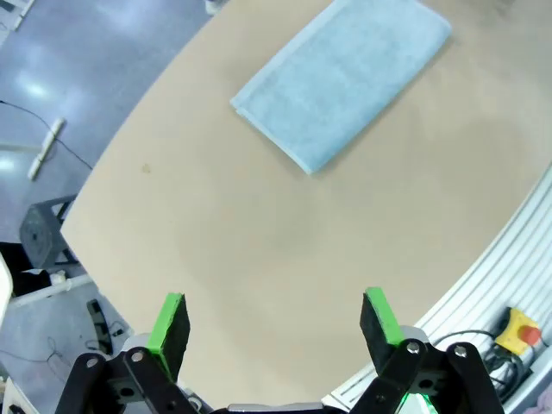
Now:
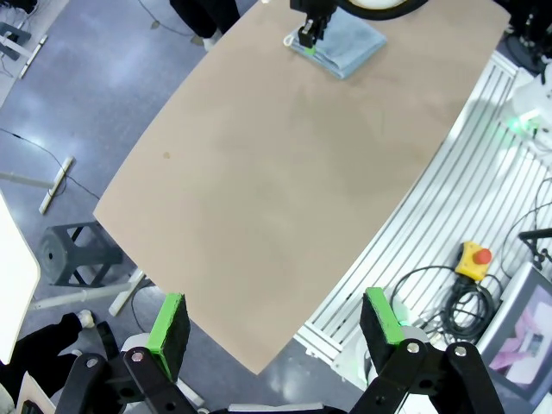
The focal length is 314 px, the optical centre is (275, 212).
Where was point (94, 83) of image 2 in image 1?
[90, 36]
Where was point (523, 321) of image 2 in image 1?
[545, 393]
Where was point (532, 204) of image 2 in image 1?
out of view
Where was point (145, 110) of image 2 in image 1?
[144, 69]
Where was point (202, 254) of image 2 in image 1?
[192, 311]
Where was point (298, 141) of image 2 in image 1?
[338, 174]
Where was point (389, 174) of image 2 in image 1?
[456, 238]
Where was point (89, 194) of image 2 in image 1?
[80, 161]
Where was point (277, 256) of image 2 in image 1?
[291, 329]
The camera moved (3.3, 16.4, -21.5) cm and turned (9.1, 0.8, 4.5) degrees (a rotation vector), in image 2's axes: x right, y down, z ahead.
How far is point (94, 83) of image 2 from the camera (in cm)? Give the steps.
Same point in image 1: (90, 36)
Lens distortion: too large to triangulate
Estimated depth ≈ 191.0 cm
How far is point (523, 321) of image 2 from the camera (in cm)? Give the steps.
Same point in image 1: (545, 393)
Lens distortion: too large to triangulate
Estimated depth ≈ 59.3 cm
